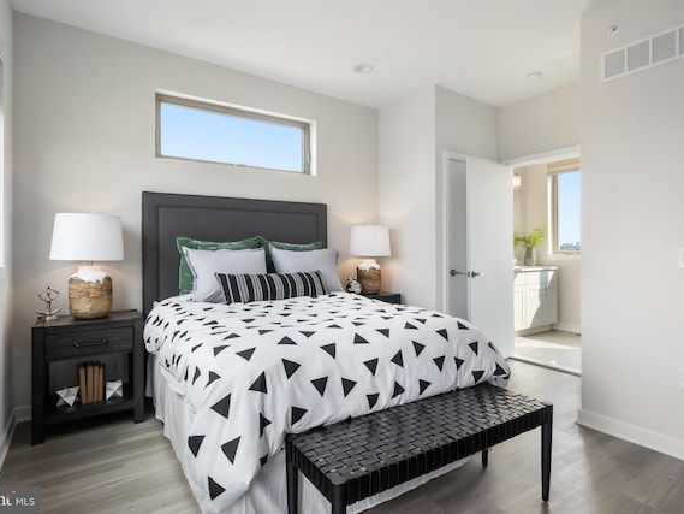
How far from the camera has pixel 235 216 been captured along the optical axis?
3444mm

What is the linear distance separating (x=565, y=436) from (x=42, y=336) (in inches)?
129

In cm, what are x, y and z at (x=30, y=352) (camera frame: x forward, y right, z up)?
(272, -212, -65)

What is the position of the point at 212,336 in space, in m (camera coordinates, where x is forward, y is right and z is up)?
(1.86, -0.60, -0.37)

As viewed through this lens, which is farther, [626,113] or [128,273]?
[128,273]

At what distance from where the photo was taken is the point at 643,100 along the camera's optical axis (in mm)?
2419

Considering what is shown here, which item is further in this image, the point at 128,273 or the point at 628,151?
the point at 128,273

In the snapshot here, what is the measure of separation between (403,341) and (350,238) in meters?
2.35

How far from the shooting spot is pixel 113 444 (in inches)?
94.4

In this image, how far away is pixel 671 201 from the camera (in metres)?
2.31

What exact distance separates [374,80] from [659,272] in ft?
8.79

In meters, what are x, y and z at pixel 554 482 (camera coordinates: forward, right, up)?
(2.00, 1.06, -1.12)

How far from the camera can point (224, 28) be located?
2844 mm

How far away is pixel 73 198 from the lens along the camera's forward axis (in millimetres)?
2864

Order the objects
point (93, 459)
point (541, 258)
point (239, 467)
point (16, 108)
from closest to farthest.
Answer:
point (239, 467), point (93, 459), point (16, 108), point (541, 258)

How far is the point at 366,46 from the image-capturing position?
3108 mm

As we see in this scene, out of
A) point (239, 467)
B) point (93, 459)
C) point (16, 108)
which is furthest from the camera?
point (16, 108)

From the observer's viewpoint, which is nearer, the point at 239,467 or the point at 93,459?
the point at 239,467

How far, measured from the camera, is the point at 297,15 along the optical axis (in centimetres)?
269

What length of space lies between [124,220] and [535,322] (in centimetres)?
485

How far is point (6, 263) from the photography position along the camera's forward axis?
2.39m

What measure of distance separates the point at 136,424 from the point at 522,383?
3.02 meters

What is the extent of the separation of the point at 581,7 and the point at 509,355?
3.10 meters
